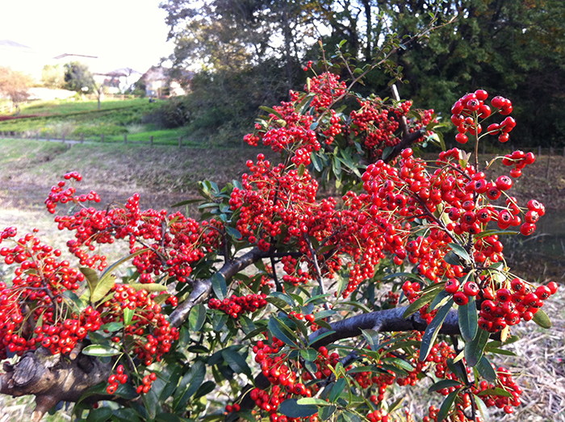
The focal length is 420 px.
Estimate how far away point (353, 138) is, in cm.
72.9
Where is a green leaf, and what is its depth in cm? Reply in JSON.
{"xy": [433, 330], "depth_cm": 30.9}
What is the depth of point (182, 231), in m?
0.512
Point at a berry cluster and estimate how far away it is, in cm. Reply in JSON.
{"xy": [382, 123], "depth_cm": 70.3}
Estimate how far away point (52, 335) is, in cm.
36.1
